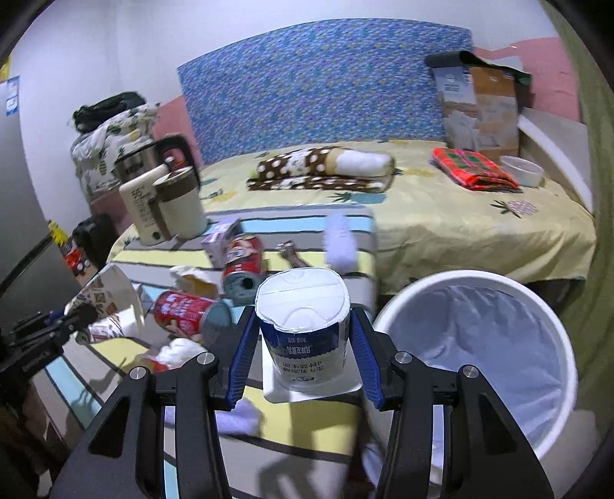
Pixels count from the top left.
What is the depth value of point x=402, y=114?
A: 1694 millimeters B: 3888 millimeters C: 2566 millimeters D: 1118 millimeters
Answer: D
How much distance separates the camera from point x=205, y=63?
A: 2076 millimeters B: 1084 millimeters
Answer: B
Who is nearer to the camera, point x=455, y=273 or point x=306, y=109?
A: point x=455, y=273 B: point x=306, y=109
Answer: A
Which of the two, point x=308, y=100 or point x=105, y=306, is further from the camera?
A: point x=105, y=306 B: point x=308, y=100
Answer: B
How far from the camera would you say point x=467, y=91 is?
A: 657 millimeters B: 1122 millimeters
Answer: A
